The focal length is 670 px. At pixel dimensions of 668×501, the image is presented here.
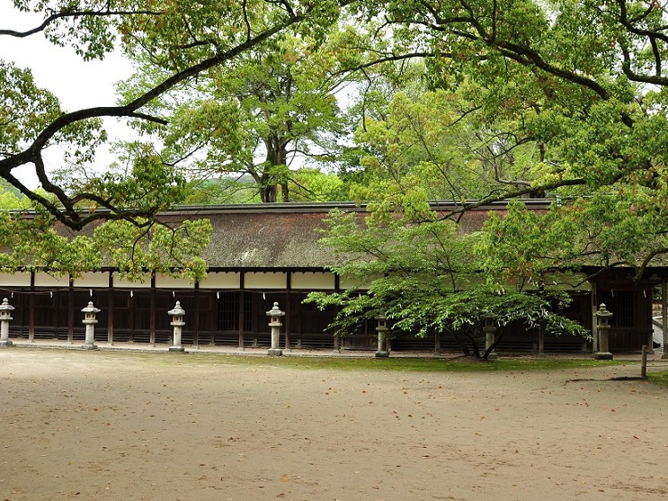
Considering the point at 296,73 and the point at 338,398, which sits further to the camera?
the point at 296,73

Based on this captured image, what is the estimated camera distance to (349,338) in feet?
66.8

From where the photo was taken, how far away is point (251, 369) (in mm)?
15068

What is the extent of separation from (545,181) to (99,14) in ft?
36.8

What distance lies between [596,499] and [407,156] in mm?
20733

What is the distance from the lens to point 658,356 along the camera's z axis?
18.6 meters

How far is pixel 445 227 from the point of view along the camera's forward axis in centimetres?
1488

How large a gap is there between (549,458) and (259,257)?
14207mm

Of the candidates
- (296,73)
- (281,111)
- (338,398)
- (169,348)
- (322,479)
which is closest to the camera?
(322,479)

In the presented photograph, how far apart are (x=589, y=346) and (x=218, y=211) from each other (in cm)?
1245

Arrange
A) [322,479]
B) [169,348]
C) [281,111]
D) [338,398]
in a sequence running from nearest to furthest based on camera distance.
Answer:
[322,479] → [338,398] → [169,348] → [281,111]

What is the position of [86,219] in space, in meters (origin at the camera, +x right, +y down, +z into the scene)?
(-4.10, -0.51, 11.00)

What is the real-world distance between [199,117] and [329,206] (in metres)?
11.2

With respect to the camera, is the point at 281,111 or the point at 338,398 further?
the point at 281,111

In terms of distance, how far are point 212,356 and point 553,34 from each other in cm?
1200

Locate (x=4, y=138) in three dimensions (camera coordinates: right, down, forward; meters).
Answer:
(-5.65, -1.93, 11.34)

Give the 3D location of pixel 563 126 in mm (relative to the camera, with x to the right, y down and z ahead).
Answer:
(3769, -2041, 11005)

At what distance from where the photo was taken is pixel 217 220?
877 inches

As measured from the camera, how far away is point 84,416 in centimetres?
865

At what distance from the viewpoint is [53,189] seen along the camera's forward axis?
10357 millimetres

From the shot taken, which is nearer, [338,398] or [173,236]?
[338,398]

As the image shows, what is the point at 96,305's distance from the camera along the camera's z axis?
22442 mm

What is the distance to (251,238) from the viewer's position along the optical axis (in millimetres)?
20917
